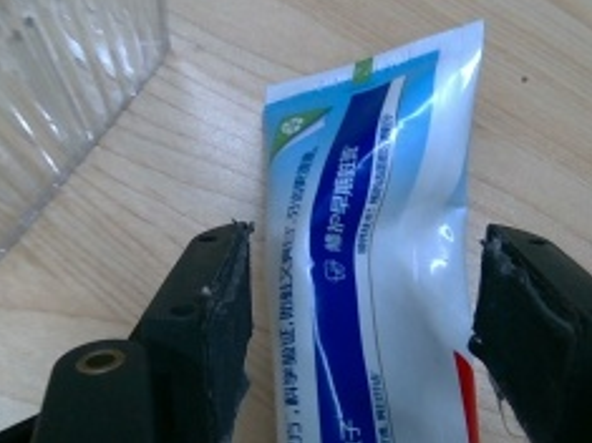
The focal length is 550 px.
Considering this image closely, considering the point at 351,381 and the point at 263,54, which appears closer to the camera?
the point at 351,381

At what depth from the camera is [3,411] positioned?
12.1cm

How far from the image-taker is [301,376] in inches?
3.96

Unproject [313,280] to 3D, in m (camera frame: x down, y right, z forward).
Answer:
(0.012, 0.004, 0.107)

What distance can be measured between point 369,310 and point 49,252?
0.077 metres

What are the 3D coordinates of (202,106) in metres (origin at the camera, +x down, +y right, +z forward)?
(-0.030, -0.024, 0.147)

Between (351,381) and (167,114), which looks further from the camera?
(167,114)

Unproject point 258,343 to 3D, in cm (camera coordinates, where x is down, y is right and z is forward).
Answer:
(2.9, -0.9, 13.1)

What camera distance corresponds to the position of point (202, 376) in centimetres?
7.5

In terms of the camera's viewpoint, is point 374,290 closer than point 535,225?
Yes

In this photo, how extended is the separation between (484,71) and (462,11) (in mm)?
21

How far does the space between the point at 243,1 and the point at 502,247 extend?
0.106 metres

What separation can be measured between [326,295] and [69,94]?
0.067 metres

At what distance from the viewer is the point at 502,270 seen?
9.1cm

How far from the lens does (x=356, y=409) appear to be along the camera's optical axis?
3.91 inches

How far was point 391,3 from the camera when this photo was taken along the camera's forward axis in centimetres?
16.4

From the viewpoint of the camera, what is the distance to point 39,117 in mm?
110

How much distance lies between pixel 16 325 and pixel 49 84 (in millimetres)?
56

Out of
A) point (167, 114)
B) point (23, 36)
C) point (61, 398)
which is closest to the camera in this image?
point (61, 398)

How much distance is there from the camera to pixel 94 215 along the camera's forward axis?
0.445 feet

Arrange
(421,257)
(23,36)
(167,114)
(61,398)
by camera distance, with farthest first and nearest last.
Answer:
(167,114) → (421,257) → (23,36) → (61,398)

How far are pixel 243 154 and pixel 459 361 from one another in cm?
7.5

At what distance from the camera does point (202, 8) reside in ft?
0.511
